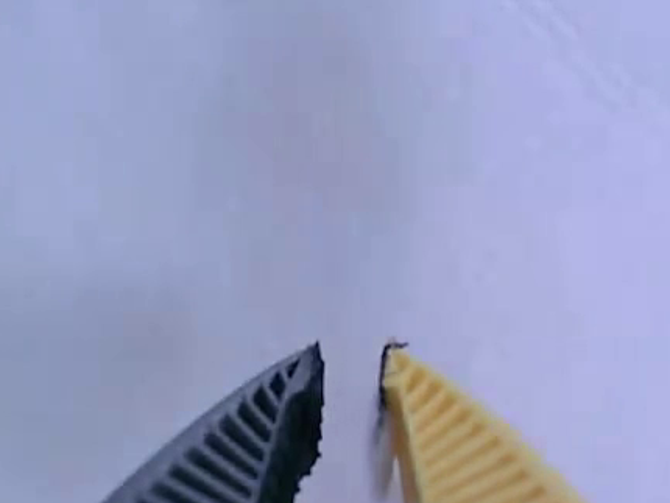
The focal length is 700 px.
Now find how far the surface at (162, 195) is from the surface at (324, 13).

7.9 centimetres

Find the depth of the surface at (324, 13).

23.1 centimetres

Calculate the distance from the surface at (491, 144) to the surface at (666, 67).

5.7 centimetres

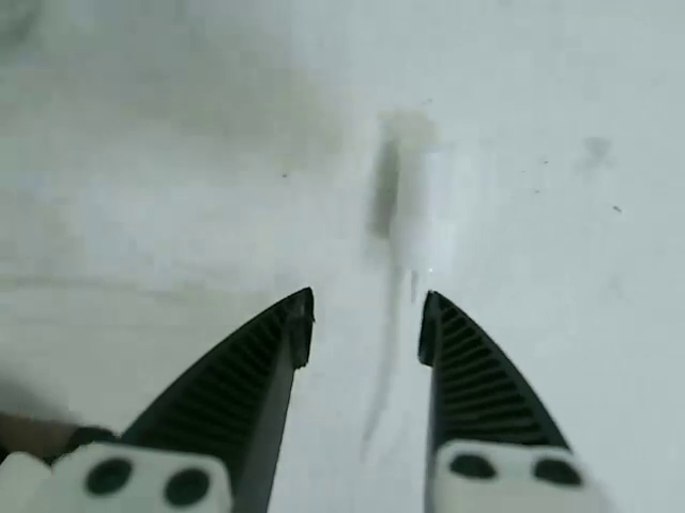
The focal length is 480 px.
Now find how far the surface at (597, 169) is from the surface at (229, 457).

15.5 centimetres

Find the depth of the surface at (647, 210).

17.9 centimetres

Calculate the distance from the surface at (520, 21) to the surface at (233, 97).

9.4 centimetres

